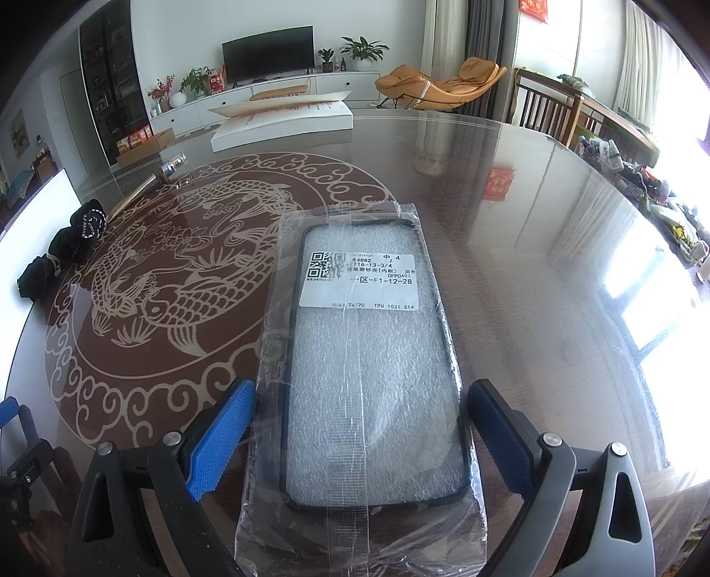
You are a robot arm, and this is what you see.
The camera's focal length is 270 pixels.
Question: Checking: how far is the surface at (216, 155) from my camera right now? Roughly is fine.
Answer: 30 centimeters

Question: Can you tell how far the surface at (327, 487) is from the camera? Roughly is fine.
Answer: 8 centimeters

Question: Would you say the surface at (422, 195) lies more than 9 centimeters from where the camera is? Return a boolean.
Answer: true

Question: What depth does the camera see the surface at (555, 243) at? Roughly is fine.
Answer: 19 centimeters

